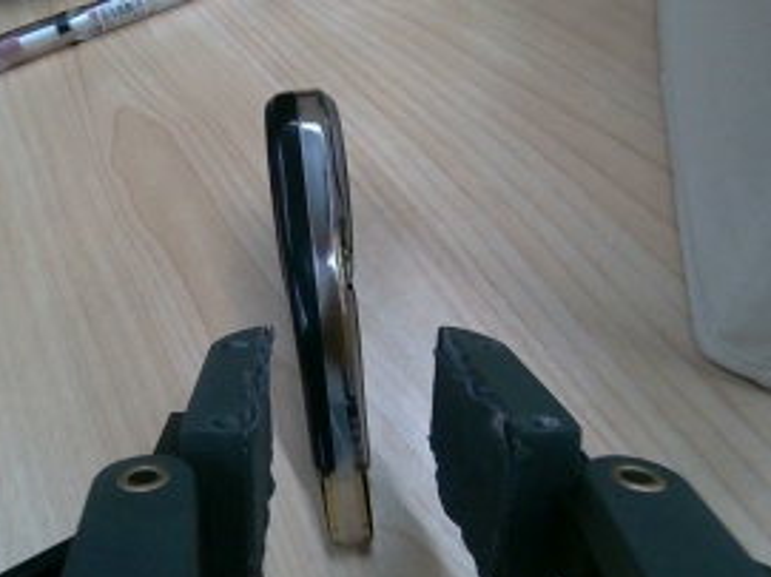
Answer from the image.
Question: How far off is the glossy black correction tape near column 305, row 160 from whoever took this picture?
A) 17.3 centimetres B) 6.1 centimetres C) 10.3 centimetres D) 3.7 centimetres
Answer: C

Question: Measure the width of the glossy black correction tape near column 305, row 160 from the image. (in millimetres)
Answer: 10 millimetres

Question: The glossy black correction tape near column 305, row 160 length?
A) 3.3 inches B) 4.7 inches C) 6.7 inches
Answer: A

